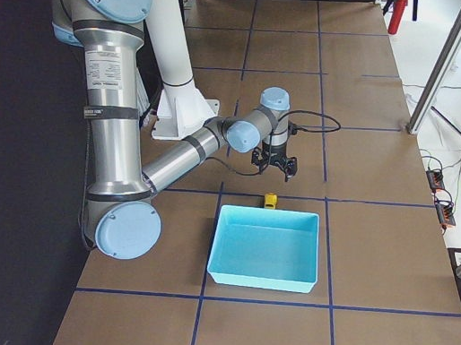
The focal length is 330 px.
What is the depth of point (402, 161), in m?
1.350
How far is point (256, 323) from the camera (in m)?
0.979
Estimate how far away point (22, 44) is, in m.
0.832
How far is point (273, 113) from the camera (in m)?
0.856
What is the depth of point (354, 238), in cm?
114.6
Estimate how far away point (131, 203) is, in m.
0.605
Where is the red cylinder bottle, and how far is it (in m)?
(399, 9), 2.011 m
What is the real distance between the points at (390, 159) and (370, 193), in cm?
20.2
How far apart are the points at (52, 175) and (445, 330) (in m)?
1.264
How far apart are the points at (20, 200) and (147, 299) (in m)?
0.443
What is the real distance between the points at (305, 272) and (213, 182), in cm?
50.1
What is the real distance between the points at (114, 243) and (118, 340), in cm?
49.6
